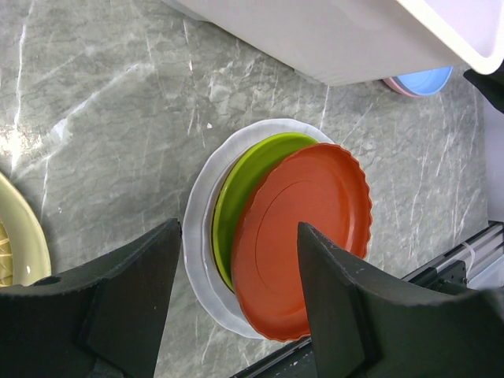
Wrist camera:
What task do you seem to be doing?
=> I seem to be stacking or picking up plates on the counter.
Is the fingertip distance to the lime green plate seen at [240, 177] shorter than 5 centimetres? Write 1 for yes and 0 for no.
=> 0
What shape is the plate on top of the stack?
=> It is round with a slightly raised rim.
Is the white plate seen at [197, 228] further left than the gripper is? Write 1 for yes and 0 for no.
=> 1
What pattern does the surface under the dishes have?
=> It is grey with a marble-like pattern of lighter streaks.
